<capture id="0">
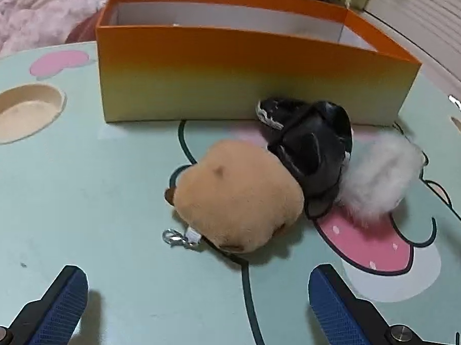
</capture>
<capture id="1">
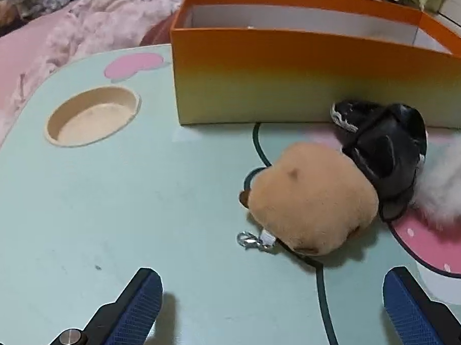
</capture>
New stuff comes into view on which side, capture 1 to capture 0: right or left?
right
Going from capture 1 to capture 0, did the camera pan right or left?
right
